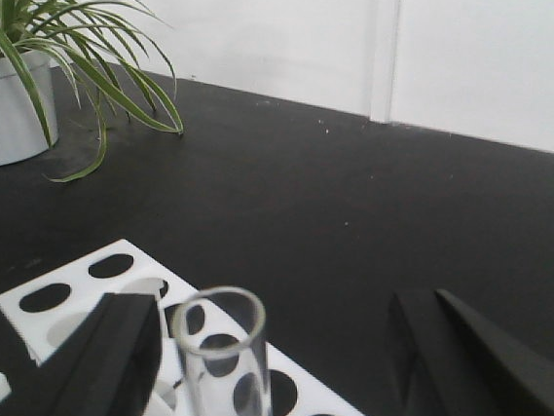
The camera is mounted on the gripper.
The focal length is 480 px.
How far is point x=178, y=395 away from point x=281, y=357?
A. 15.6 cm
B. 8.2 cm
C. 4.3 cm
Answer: C.
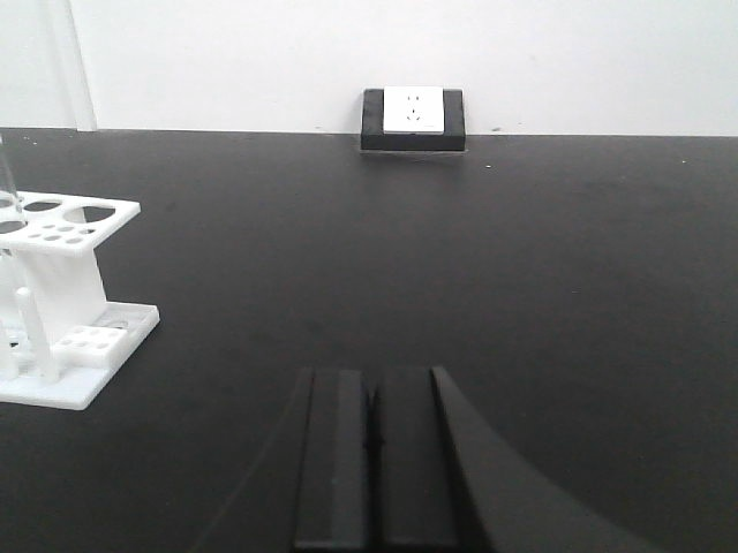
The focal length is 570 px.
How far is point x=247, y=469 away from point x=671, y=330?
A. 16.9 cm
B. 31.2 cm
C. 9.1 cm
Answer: B.
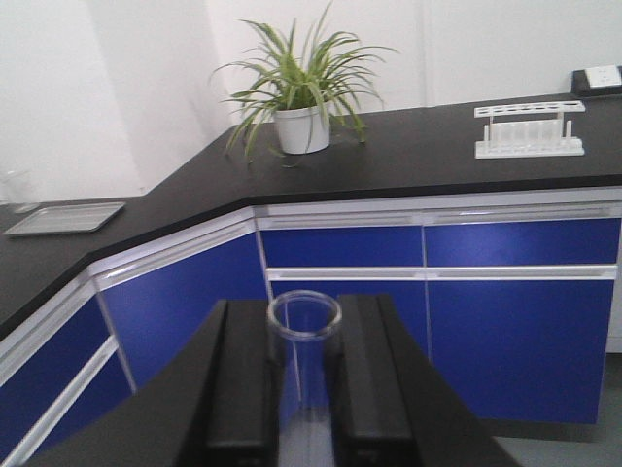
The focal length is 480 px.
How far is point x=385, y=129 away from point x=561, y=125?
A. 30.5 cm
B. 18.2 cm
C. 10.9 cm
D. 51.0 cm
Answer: D.
